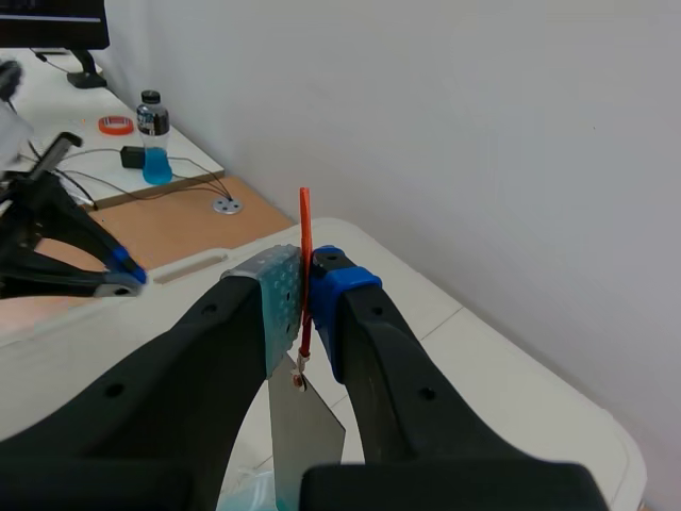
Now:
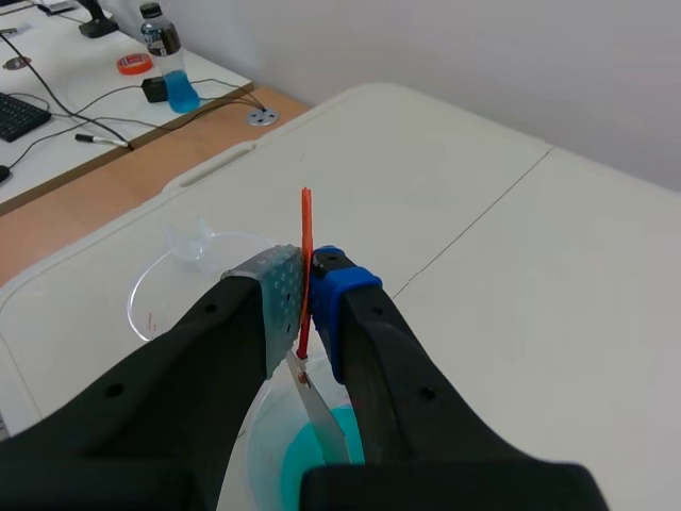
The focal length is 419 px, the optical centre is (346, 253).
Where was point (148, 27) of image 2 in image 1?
[144, 109]
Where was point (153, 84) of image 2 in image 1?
[132, 153]
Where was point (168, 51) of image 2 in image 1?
[156, 132]
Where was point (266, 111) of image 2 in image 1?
[232, 201]
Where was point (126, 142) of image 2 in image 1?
[92, 201]
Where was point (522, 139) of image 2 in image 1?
[441, 294]
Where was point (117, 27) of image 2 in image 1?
[105, 84]
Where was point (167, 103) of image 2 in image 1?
[140, 172]
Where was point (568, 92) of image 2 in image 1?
[481, 258]
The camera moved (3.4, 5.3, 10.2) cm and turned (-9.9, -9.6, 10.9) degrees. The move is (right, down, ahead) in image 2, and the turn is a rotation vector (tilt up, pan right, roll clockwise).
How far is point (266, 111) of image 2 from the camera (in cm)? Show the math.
Same point in image 1: (232, 201)
Lens distortion: small
Without the rotation = (232, 201) rotated by (9.9, 9.6, -10.9) degrees = (288, 145)
Parallax in y = 145 - 111 = 34 px
Pixels from centre = 145 - 253 = -108 px
Depth = (focal length * move down - pixels from centre * move ahead) / parallax = (419 * 5.3 - (-108) * 10.2) / 34 = (2220.7 - (-1101.6)) / 34 = 3322.3 / 34 = 97.7 cm
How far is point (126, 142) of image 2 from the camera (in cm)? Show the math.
Same point in image 1: (92, 201)
Lens distortion: small
Without the rotation = (92, 201) rotated by (9.9, 9.6, -10.9) degrees = (163, 174)
Parallax in x = 163 - 126 = 37 px
Pixels from centre = 163 - 346 = -183 px
Depth = (focal length * move right - pixels from centre * move ahead) / parallax = (419 * 3.4 - (-183) * 10.2) / 37 = (1424.6 - (-1866.6)) / 37 = 3291.2 / 37 = 89.0 cm
